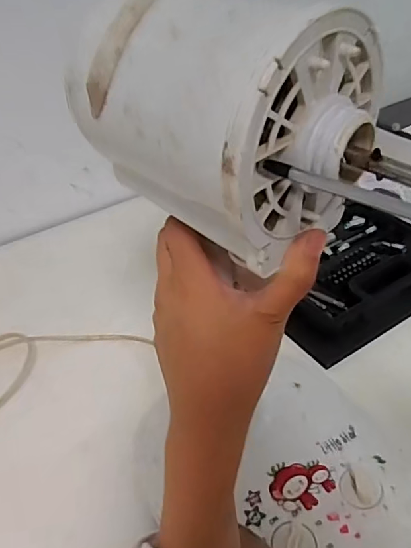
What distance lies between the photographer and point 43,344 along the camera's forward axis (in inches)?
21.60

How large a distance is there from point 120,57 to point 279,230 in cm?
10.3

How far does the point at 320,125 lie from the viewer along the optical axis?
196 mm

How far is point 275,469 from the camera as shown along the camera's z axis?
0.372m

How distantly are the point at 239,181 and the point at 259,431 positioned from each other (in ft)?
0.887

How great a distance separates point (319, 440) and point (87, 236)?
1.546 feet

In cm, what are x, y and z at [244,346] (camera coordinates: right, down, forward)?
(2.0, 3.7, 25.0)

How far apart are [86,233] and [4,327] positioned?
18.8cm

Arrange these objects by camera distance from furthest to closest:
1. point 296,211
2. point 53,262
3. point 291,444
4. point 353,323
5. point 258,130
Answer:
point 53,262
point 353,323
point 291,444
point 296,211
point 258,130

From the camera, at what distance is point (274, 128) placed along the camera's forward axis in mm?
190

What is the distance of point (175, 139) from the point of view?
20.6 cm

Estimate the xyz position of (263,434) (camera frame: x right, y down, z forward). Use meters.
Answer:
(0.047, 0.130, 0.397)

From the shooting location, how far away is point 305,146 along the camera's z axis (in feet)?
0.653

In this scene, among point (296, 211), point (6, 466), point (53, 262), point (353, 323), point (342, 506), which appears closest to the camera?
point (296, 211)

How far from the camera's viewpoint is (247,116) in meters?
0.176

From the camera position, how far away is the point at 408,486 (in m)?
0.359

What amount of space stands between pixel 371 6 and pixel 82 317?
126.3cm

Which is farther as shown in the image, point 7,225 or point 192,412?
point 7,225

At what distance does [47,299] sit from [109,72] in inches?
18.79

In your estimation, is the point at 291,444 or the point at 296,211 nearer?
the point at 296,211

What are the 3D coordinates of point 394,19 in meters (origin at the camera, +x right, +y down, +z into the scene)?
(0.537, -0.720, 1.400)

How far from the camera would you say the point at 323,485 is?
35.8cm

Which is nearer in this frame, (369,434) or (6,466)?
(369,434)
